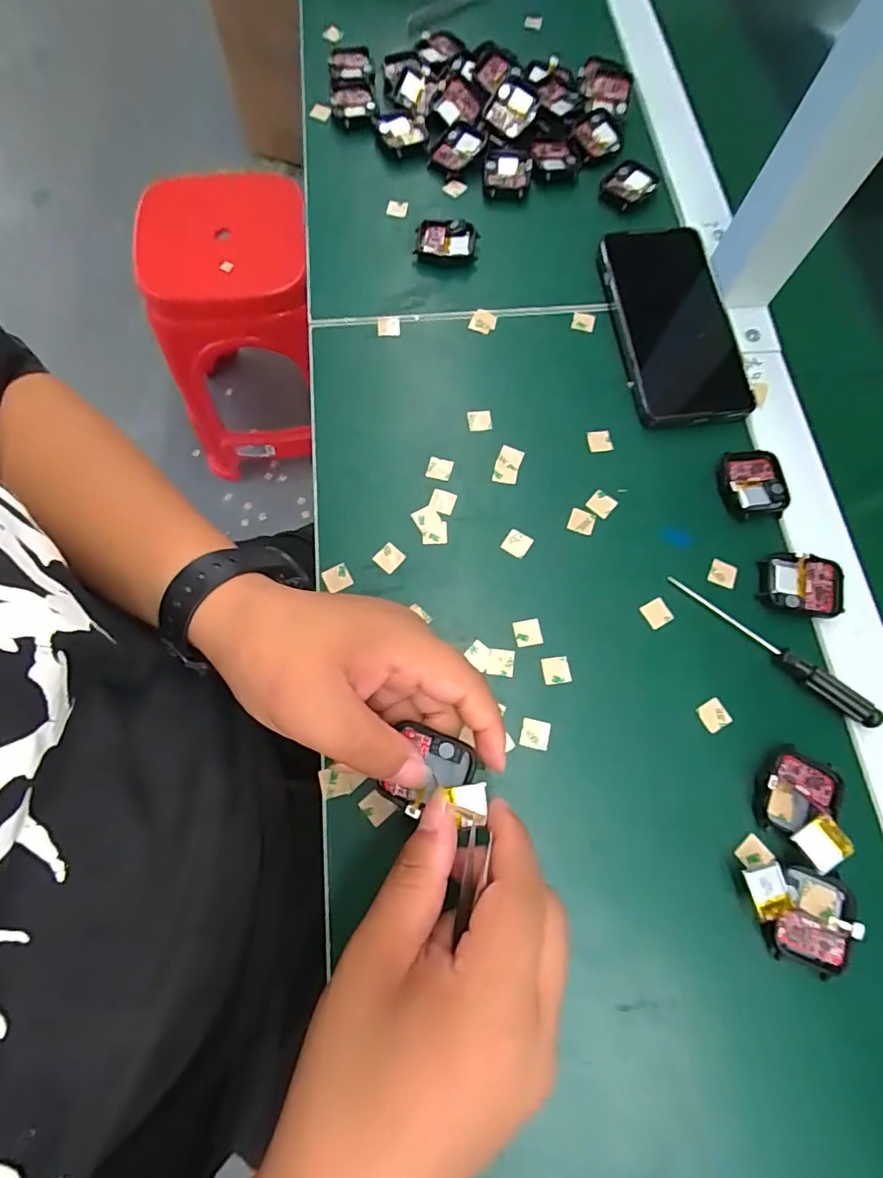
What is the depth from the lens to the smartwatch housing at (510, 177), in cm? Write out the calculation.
Edges: (507, 147), (507, 200)
True span across the line of sight ≈ 4.3 cm
Span in the image = 200 − 147 = 53 px
Focal length ≈ 510 px
Distance from the camera = focal length × true span ÷ span in the image = 510 × 4.3 ÷ 53 = 41.4 cm
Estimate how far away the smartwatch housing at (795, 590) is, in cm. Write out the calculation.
Edges: (758, 585), (843, 585)
True span across the line of sight ≈ 5.1 cm
Span in the image = 843 − 758 = 85 px
Distance from the camera = focal length × true span ÷ span in the image = 510 × 5.1 ÷ 85 = 30.6 cm
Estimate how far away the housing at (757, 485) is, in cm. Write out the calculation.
Edges: (717, 485), (786, 485)
True span across the line of sight ≈ 4.5 cm
Span in the image = 786 − 717 = 69 px
Distance from the camera = focal length × true span ÷ span in the image = 510 × 4.5 ÷ 69 = 33.3 cm
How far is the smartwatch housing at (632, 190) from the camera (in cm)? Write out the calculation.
Edges: (644, 166), (610, 207)
True span across the line of sight ≈ 4.3 cm
Span in the image = √((644 − 610)² + (207 − 166)²) = 53 px
Distance from the camera = focal length × true span ÷ span in the image = 510 × 4.3 ÷ 53 = 41.4 cm
